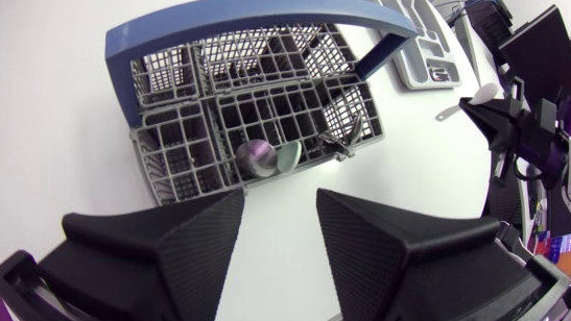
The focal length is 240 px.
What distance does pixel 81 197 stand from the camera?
21.0 centimetres

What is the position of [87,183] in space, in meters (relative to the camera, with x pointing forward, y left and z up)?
(0.216, 0.243, -0.038)

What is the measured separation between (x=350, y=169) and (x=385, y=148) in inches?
3.49

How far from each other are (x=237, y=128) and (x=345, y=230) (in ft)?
0.387

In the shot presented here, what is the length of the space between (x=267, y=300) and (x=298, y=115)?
240 millimetres

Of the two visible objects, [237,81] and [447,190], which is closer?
[237,81]

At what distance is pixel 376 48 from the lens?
187mm

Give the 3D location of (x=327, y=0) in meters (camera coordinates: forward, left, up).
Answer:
(0.098, -0.022, 0.080)

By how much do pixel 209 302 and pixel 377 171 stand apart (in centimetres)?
34.6

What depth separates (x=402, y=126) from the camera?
409 millimetres

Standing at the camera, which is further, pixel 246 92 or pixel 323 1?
pixel 246 92

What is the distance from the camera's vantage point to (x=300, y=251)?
0.300 m

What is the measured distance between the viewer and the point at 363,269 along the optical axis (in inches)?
2.57

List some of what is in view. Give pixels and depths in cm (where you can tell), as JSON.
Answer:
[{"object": "basket", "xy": [270, 89], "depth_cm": 18.8}, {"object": "organizer", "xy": [400, 36]}, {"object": "pale green spoon bowl", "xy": [288, 153], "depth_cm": 17.7}, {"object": "shiny metal spoon bowl", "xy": [257, 158], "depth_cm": 15.3}, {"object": "darker metal utensil", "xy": [355, 132], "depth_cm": 19.1}]

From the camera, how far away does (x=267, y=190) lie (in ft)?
0.982

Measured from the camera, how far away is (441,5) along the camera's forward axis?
0.928 metres

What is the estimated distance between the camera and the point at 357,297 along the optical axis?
68 mm

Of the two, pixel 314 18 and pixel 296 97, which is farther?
pixel 296 97
